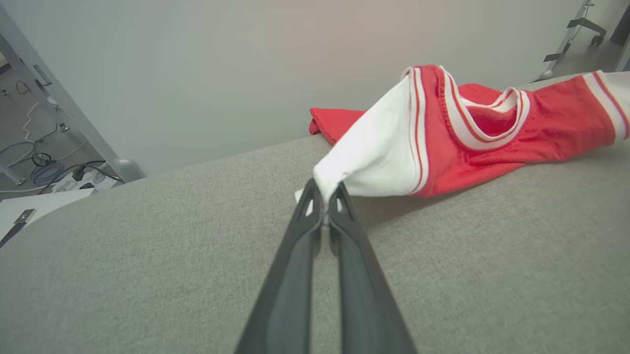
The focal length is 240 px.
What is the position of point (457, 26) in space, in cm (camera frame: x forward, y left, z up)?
(51.6, -31.8, 31.4)

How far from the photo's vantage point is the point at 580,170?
0.242m

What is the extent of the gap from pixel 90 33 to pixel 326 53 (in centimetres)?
38.9

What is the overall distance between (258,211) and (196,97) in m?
0.341

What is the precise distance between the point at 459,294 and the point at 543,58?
0.853m

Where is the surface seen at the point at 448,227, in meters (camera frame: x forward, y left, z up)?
(0.204, -0.116, -0.050)

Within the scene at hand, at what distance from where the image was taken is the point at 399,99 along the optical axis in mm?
155

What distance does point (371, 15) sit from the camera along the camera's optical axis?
45.1 centimetres

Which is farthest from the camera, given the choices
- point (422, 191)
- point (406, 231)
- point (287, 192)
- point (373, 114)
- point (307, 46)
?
point (307, 46)

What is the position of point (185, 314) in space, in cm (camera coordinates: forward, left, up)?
(17.0, 9.3, -10.6)

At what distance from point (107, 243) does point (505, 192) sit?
0.387 m

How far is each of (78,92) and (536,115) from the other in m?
0.680

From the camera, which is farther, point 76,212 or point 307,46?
point 307,46

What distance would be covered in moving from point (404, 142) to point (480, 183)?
0.449ft

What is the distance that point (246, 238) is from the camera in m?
0.211

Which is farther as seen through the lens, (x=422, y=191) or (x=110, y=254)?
(x=110, y=254)

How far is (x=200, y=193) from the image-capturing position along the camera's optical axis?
0.856 ft

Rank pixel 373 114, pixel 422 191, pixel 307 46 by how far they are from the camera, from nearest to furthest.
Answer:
pixel 373 114 < pixel 422 191 < pixel 307 46

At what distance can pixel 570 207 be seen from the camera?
0.685 feet

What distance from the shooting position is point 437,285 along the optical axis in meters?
0.171

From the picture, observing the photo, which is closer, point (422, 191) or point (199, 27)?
point (422, 191)

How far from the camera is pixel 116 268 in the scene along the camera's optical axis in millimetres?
203

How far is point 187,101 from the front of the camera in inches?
18.32
